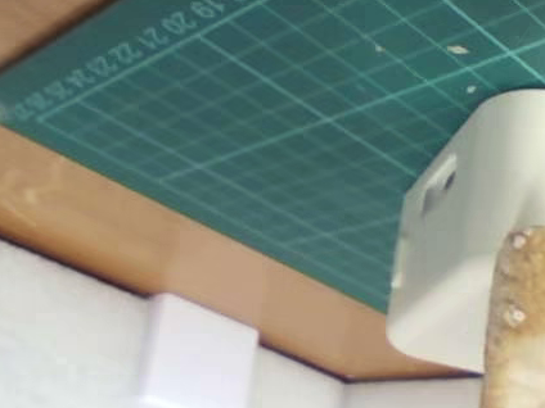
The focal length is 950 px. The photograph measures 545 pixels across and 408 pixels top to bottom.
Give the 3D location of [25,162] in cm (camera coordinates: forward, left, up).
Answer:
(43.1, 11.3, 1.9)

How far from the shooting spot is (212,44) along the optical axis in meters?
0.31

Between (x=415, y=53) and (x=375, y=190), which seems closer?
(x=415, y=53)

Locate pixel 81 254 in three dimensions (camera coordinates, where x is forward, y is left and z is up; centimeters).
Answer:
(53.0, 10.8, -2.8)

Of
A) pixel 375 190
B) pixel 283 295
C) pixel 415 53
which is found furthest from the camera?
pixel 283 295

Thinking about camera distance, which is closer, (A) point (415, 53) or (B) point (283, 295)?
(A) point (415, 53)

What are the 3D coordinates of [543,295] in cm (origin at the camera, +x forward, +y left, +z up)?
(23.7, -6.7, -2.3)

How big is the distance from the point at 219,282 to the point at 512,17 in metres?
0.29

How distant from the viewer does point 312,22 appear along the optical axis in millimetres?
290

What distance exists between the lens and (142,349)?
55.9 cm

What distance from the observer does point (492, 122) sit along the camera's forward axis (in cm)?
30.4

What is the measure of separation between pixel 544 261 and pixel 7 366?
0.34 metres

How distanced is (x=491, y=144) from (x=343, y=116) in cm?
5.7

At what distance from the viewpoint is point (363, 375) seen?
65.7cm

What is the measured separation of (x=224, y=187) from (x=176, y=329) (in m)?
0.18

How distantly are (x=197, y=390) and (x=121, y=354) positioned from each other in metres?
0.05

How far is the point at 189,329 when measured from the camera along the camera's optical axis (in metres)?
0.57

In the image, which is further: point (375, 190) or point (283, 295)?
point (283, 295)

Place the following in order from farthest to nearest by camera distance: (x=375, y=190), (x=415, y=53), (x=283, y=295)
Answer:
1. (x=283, y=295)
2. (x=375, y=190)
3. (x=415, y=53)

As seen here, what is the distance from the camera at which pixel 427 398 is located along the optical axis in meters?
0.62

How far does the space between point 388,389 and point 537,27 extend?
1.351 ft

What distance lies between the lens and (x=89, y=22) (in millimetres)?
311

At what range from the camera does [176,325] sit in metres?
0.57
